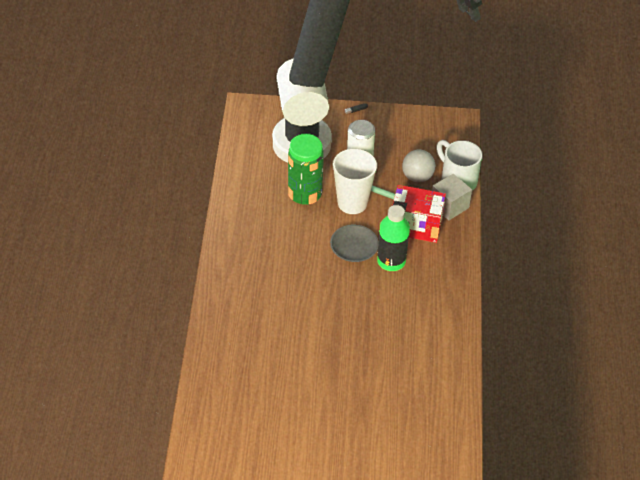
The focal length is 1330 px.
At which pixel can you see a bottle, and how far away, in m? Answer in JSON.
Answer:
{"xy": [393, 240], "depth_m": 2.493}

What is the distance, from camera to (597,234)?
3.585 m

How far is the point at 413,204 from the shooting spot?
257.2 cm

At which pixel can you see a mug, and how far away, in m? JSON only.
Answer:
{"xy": [461, 161], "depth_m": 2.726}

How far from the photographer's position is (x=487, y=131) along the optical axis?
382.6 cm

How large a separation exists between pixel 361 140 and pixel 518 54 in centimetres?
156.4

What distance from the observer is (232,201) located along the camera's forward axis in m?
2.670

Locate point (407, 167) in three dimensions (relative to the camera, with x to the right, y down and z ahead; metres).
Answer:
(0.176, -0.146, 2.675)

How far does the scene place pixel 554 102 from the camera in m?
3.909

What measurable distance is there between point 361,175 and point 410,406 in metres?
0.519

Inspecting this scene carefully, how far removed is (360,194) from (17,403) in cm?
111.7

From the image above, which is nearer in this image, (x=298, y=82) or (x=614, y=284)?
(x=298, y=82)

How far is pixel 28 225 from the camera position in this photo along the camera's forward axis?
3.563 metres

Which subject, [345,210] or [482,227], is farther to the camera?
[482,227]

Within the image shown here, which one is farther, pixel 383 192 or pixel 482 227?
pixel 482 227

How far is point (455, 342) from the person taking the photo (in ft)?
8.067

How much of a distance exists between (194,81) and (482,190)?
0.922 meters

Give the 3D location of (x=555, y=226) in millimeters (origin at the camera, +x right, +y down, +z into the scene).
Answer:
(638, -37, 3600)

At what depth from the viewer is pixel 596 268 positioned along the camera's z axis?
11.514 ft
